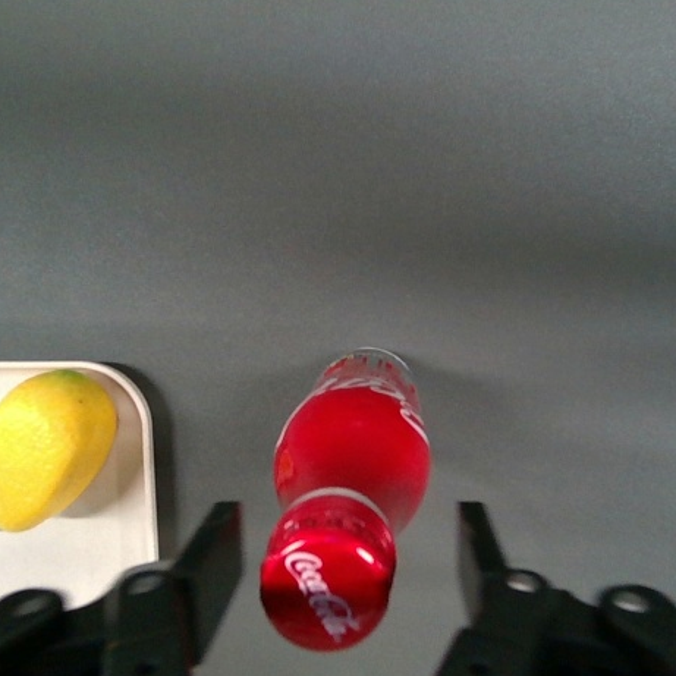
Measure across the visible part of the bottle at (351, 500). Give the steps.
True size ≈ 3.9 cm
Edge pixels: (276, 491), (417, 508)
Size in pixels = √((417 - 276)² + (508 - 491)²) = 142 px
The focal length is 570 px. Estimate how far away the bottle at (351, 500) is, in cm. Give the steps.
Depth = focal length × true size / size in pixels = 570 × 3.9 / 142 = 15.7 cm
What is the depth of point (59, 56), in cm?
28.0
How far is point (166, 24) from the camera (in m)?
0.278
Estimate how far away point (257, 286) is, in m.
0.288
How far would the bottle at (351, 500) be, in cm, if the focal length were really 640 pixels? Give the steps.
Depth = focal length × true size / size in pixels = 640 × 3.9 / 142 = 17.6 cm
